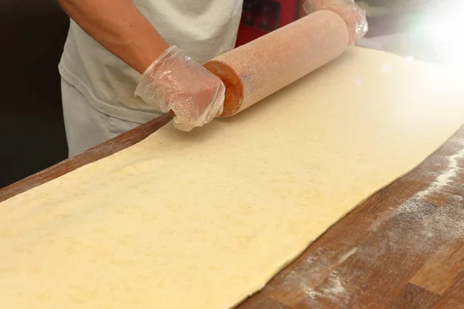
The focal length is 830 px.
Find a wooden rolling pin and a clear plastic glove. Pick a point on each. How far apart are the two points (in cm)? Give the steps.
Wooden rolling pin: pixel (278, 59), depth ≈ 142.8 cm
Clear plastic glove: pixel (182, 89), depth ≈ 128.8 cm
Gap across the image ≈ 17.0 cm
Depth gap = 142.8 − 128.8 = 14.0 cm
Distance = √(gap across the image² + depth gap²) = √(17.0² + 14.0²) = 22.0 cm
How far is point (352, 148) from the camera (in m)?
1.299
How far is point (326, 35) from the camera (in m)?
1.536
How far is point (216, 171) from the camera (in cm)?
124.1
